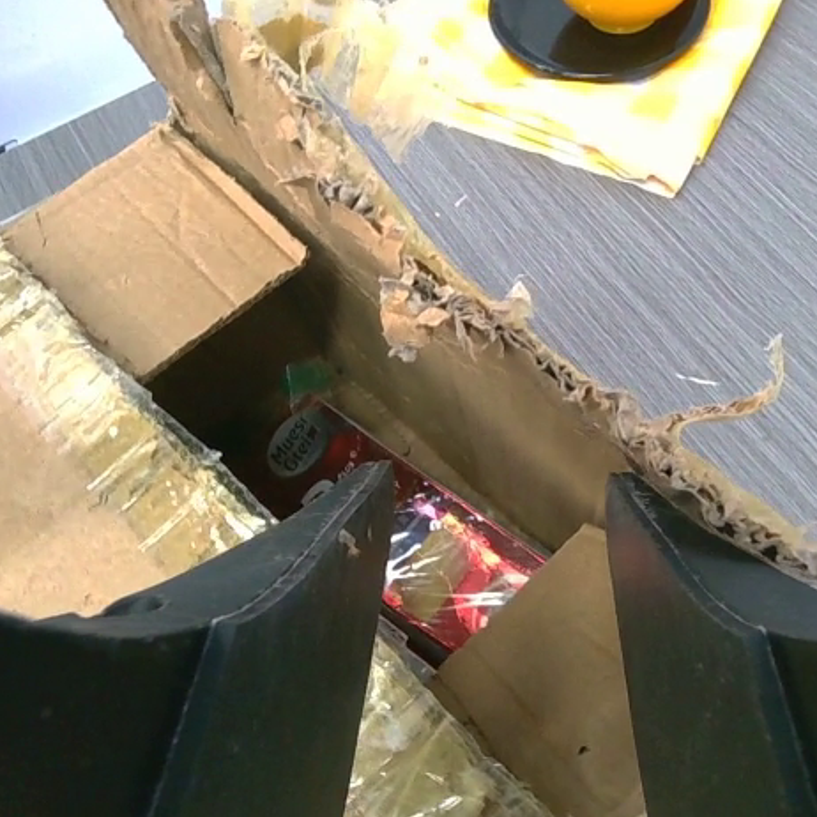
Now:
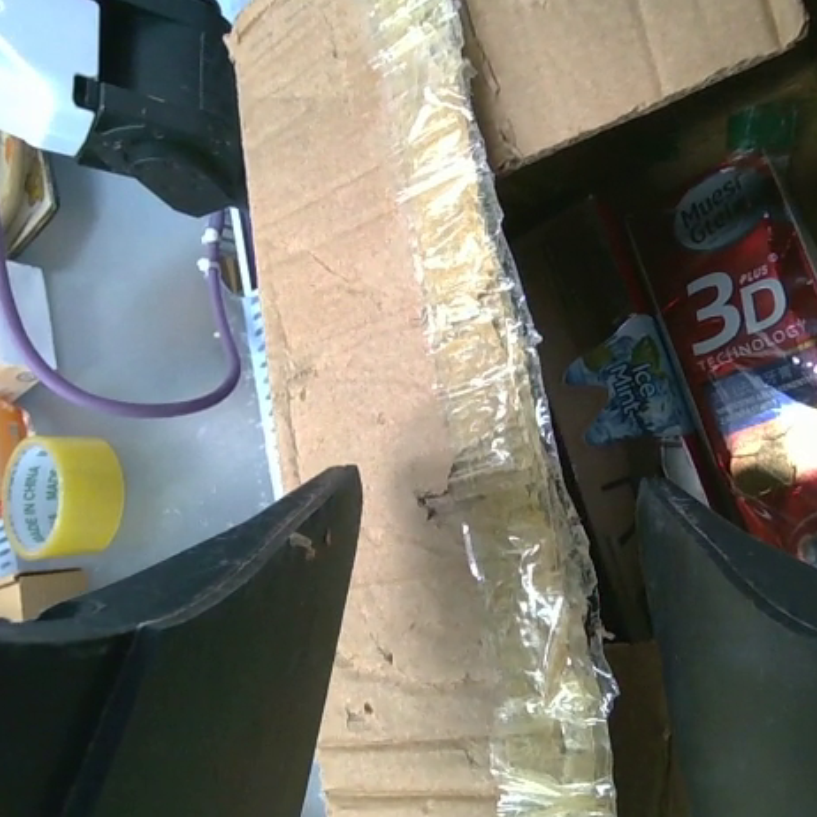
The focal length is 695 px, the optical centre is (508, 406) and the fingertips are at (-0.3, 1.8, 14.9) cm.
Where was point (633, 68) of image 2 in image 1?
[209, 297]
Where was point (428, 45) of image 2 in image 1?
[33, 323]
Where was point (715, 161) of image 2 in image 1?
[281, 412]
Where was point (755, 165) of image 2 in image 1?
[310, 403]
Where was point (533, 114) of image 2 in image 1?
[142, 344]
